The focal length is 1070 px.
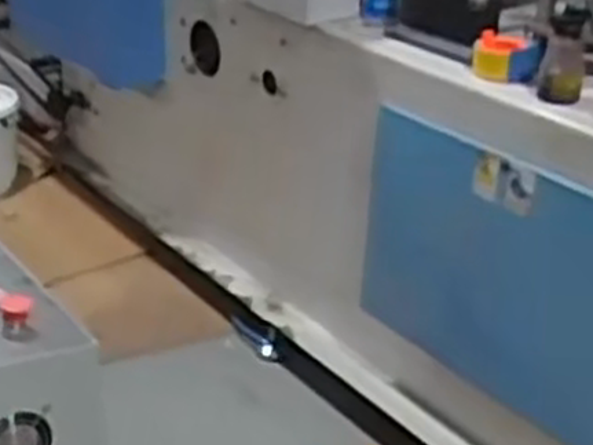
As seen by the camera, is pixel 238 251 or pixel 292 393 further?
pixel 238 251

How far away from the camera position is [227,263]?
256.7 cm

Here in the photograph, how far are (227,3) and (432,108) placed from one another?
613 mm

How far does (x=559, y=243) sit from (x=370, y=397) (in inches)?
24.64

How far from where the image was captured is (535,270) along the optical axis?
5.578 ft

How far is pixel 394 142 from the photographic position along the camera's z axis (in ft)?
5.968

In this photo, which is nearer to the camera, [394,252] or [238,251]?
[394,252]

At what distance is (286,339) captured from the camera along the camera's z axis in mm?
2298

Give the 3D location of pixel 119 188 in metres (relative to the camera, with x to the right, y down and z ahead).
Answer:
(-0.462, -0.089, 2.752)

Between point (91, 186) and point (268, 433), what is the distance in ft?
3.474

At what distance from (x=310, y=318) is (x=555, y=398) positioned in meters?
0.616

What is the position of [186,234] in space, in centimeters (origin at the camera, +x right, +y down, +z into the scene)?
(-26.8, 3.0, 258.2)

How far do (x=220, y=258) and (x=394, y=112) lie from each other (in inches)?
35.06

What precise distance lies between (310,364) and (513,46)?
0.823 metres

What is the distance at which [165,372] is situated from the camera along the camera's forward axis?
2053 mm

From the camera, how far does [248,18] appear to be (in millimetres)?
2127

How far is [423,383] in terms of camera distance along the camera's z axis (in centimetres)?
198.4

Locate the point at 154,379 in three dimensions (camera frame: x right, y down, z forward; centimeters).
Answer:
(-26.9, 29.8, 202.1)

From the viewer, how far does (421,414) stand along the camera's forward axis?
6.608 ft

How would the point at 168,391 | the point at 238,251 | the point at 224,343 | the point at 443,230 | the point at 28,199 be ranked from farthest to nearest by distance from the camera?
the point at 28,199, the point at 238,251, the point at 224,343, the point at 168,391, the point at 443,230

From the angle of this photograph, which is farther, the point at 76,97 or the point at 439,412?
the point at 76,97

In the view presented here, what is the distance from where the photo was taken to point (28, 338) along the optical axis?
1.162 m

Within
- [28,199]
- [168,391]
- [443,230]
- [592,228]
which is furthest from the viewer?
[28,199]
